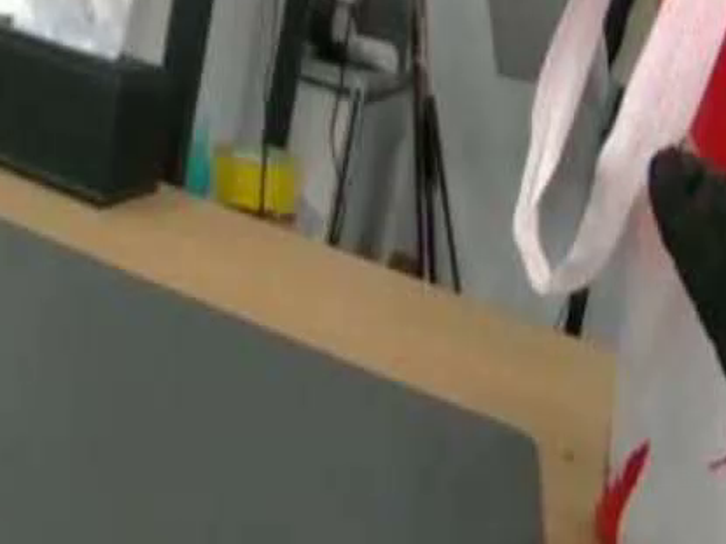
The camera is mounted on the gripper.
I need to know which is nearer the camera, the spot at pixel [401, 128] or the spot at pixel [277, 4].
=> spot at pixel [277, 4]
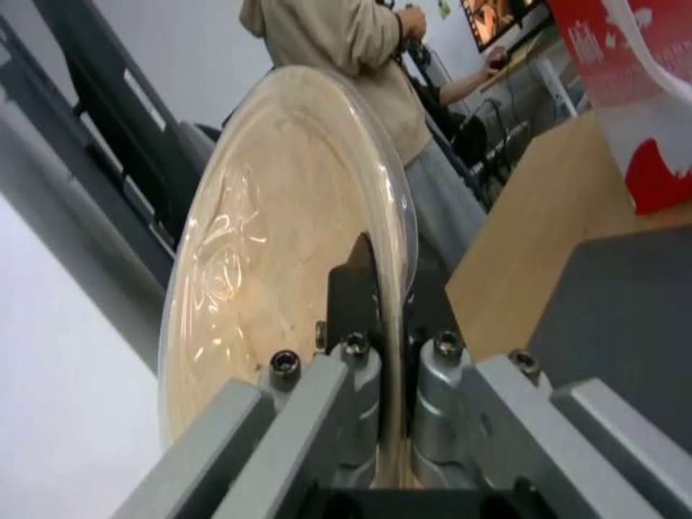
I need to know which is nearer the camera, the spot at pixel [549, 44] or the spot at pixel [264, 223].
=> spot at pixel [264, 223]
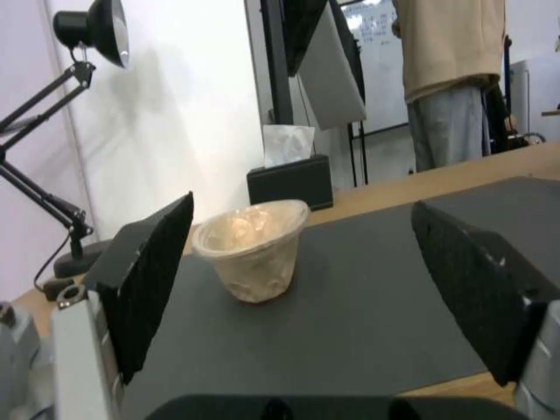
I need to know which is nearer the camera, the spot at pixel [482, 205] or the spot at pixel [3, 157].
=> spot at pixel [482, 205]
